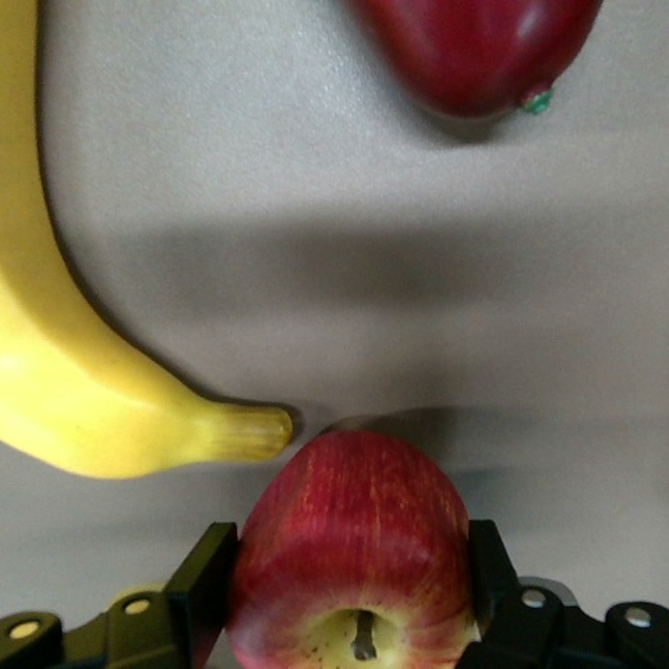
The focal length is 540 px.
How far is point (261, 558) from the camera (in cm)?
13.2
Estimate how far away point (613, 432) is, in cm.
18.6
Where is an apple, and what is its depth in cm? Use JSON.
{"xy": [350, 572], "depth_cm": 12.5}
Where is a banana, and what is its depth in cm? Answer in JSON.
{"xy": [35, 368], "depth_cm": 13.6}
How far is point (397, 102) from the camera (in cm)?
14.9
